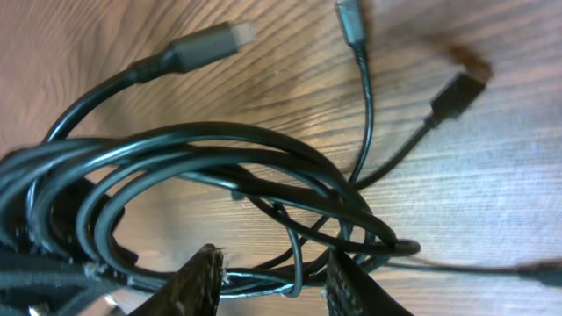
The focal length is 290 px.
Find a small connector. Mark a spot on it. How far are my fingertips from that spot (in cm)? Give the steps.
Where the fingertips would meet: at (277, 261), depth ≈ 9.5 cm
Small connector: at (465, 88), depth ≈ 15.4 cm
Ahead = object depth − fingertip depth = 15.4 − 9.5 = 5.9 cm
Right of the fingertips ≈ 10.2 cm
Down from the fingertips ≈ -7.2 cm
Total distance = √(ahead² + right² + down²) = √(5.9² + 10.2² + (-7.2)²) = 13.8 cm
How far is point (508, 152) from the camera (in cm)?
15.9
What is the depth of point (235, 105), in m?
0.233
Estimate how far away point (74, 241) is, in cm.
10.4
